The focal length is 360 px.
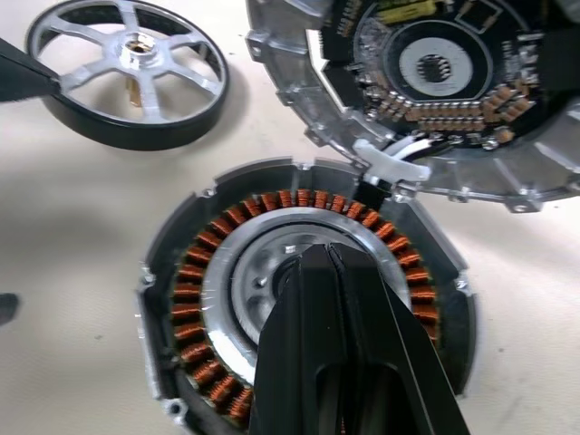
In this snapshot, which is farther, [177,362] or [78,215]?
[78,215]

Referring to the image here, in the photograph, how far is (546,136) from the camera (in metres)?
0.08

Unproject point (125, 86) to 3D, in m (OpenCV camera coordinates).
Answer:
(-0.079, -0.064, 0.173)

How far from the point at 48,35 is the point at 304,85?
4.96 inches

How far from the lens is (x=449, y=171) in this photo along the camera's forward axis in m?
0.10

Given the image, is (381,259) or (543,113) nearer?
(543,113)

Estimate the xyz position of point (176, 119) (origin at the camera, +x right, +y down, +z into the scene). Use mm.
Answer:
(-48, -42, 153)

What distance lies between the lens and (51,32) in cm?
15.3

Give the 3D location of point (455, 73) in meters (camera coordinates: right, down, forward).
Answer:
(0.039, -0.033, 0.081)

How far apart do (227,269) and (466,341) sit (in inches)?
2.81

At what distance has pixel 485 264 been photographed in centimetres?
13.6

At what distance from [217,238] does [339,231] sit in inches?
1.57

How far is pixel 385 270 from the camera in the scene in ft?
0.35

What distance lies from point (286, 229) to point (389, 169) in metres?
0.04

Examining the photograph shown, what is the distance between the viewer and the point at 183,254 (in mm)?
111

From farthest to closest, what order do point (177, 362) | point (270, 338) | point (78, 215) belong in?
point (78, 215) → point (177, 362) → point (270, 338)

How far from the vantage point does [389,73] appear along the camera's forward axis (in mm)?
91

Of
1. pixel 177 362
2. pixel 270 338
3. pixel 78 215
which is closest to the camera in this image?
pixel 270 338

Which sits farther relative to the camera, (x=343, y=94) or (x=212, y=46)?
(x=212, y=46)

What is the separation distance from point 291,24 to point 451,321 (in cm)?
9.4

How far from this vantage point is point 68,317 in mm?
119

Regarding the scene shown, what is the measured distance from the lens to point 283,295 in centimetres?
7.8

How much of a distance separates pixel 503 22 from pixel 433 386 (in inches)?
2.69
